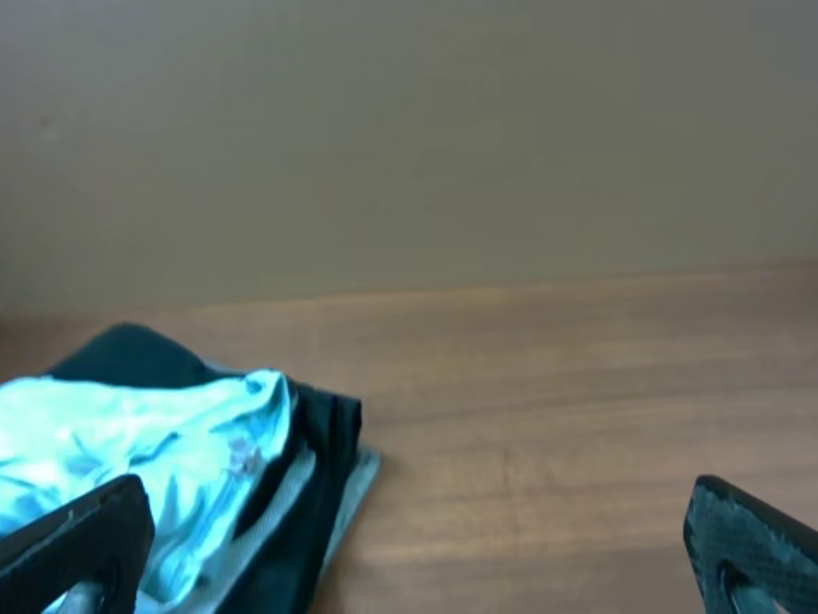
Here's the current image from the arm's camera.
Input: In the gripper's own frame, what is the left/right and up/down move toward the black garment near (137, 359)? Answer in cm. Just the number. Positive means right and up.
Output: -23.0, -15.8
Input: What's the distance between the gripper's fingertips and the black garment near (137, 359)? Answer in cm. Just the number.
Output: 41.5
